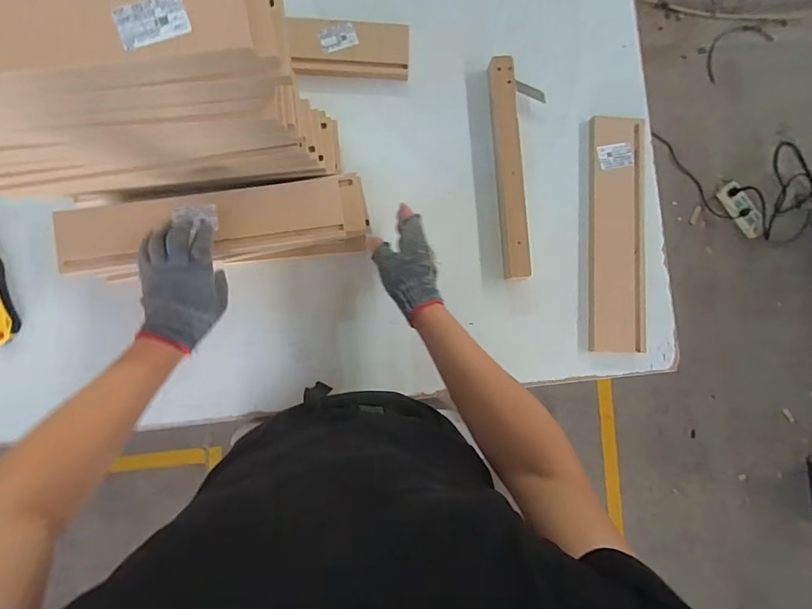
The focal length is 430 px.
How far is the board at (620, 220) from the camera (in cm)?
72.1
